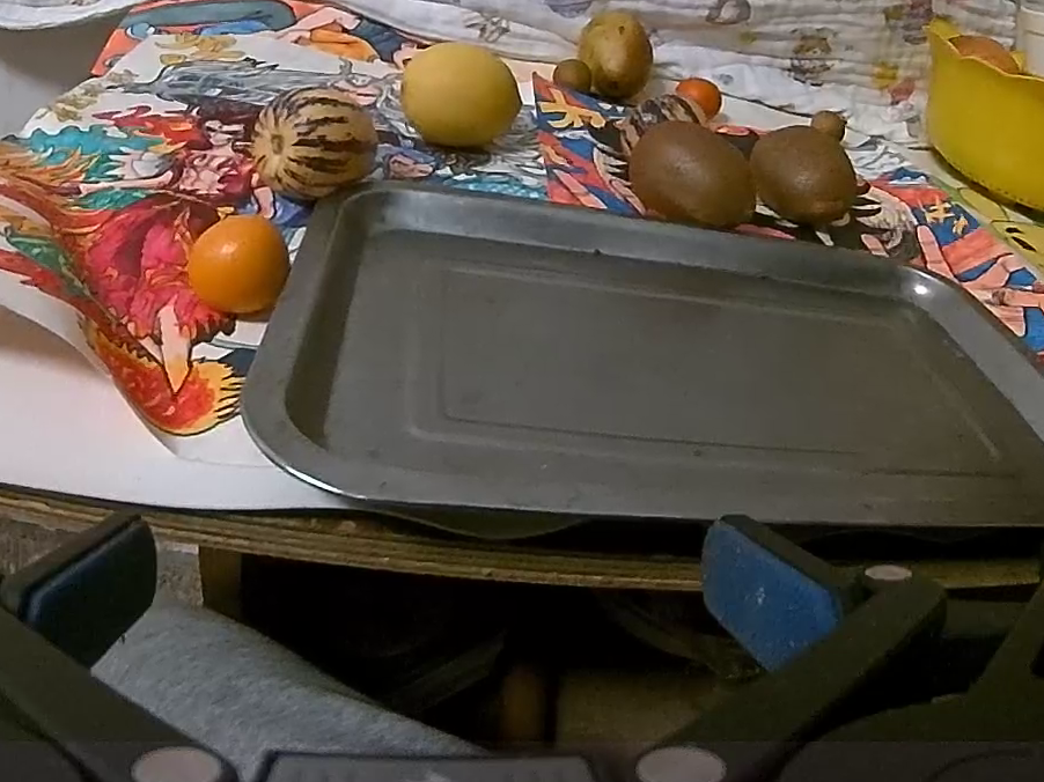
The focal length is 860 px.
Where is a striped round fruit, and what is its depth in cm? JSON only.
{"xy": [315, 139], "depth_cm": 34.1}
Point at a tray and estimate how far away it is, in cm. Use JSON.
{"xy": [456, 348], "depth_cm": 28.7}
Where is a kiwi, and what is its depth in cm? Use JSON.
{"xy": [688, 171], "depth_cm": 38.2}
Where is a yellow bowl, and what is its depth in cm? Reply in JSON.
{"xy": [1015, 134], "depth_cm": 49.4}
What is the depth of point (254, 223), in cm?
28.7
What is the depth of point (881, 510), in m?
0.203
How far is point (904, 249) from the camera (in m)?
0.422
